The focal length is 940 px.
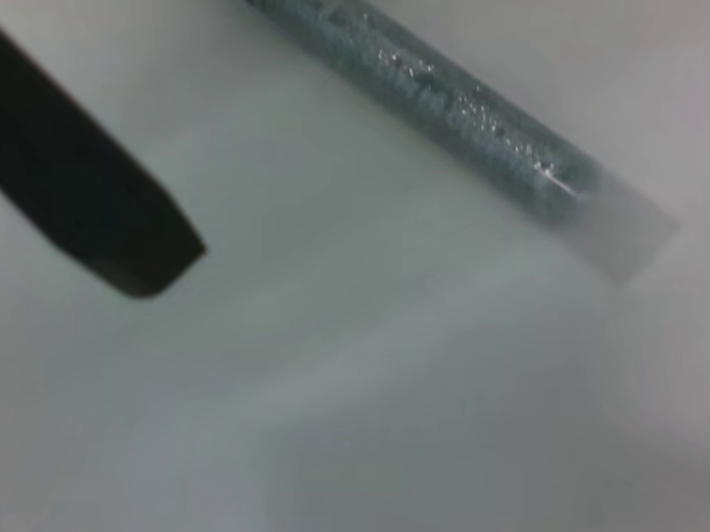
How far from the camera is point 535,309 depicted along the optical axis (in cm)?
19.3

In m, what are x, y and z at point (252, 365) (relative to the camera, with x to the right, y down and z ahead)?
(-0.022, 0.021, 0.201)

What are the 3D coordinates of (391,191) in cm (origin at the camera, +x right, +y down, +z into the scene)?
(0.8, -1.6, 20.0)

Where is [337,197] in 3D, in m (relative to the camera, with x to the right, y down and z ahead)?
(-0.004, -0.015, 0.202)

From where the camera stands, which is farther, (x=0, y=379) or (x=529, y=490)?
(x=0, y=379)

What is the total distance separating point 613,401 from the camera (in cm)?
18.9

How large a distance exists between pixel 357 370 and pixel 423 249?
0.029 meters

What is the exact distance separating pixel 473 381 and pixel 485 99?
0.056 metres

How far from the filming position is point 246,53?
20.9 centimetres

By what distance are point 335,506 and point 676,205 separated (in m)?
0.091

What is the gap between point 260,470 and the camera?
19.8cm

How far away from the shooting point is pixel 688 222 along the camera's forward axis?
190 mm

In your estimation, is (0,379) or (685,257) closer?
(685,257)

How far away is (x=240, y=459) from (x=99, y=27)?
0.335 feet

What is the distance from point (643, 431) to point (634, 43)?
7.7cm

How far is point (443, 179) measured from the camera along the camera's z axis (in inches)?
7.82

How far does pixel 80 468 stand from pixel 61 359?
0.96 inches

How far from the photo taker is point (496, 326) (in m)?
0.194

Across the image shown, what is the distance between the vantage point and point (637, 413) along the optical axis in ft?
0.615

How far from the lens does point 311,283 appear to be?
201 millimetres
